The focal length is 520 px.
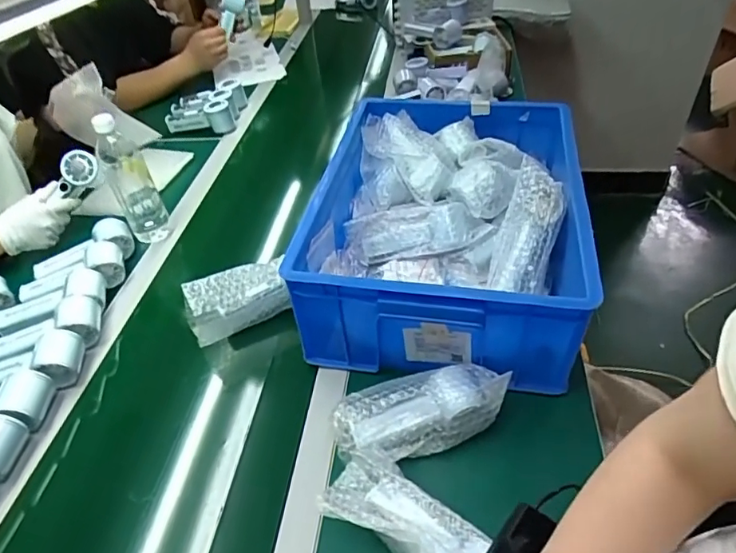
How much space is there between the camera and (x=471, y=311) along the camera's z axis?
21.80 inches

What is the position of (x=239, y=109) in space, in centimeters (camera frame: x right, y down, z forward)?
(-30.2, -39.4, 123.4)

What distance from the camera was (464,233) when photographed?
28.22 inches

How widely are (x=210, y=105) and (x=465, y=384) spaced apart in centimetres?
89.7

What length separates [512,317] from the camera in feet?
1.843

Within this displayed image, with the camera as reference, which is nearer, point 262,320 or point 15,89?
point 262,320

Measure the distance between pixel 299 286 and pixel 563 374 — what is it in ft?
1.062

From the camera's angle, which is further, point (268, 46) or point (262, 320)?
point (268, 46)

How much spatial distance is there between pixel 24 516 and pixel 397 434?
0.454 metres

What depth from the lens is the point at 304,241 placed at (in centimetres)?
62.5

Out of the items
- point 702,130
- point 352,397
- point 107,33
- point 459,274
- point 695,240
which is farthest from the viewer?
point 702,130

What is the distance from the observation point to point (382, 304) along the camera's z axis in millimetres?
572

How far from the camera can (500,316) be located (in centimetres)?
56.3

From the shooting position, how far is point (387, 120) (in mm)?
874

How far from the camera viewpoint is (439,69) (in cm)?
121.5

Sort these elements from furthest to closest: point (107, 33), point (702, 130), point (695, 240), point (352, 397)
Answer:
point (702, 130), point (695, 240), point (107, 33), point (352, 397)

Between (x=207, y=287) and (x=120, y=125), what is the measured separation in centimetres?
47.8

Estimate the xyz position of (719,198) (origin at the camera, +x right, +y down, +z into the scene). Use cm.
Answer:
(135.1, -29.9, 201.4)

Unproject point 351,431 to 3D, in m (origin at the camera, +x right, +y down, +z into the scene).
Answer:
(-0.018, 0.168, 0.571)

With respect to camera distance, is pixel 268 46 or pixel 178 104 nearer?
pixel 178 104

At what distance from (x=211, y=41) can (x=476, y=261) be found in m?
1.011

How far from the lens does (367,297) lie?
58.1cm

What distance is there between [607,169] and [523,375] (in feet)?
5.359
